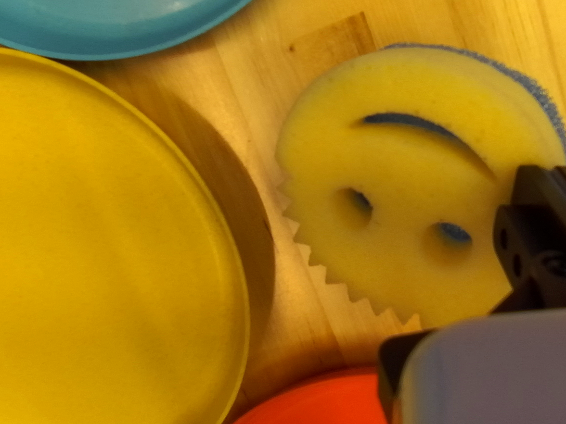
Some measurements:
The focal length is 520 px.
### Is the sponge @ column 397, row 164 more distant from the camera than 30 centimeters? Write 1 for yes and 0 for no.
0

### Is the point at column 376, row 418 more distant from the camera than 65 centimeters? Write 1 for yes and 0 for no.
0

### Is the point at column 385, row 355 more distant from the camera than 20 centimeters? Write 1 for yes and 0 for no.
0

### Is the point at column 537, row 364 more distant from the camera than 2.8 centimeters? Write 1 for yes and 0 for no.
1

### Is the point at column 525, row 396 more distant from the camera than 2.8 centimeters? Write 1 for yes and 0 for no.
1

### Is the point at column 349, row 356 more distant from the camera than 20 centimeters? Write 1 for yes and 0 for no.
1

